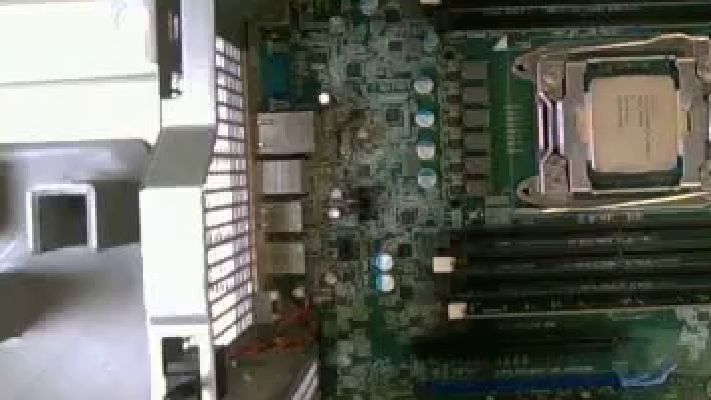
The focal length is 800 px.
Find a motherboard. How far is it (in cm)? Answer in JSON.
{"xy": [611, 174], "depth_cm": 35.5}
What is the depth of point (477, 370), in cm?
36.2
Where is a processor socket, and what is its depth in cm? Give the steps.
Position in the image: (629, 110)
Edge pixels: (626, 42), (631, 206)
Span in pixels = √((631 − 626)² + (206 − 42)²) = 164 px
True span ≈ 7.3 cm
Distance from the camera = focal length × true span ÷ span in pixels = 800 × 7.3 ÷ 164 = 35.6 cm
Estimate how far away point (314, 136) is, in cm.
33.4
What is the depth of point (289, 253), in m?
0.344
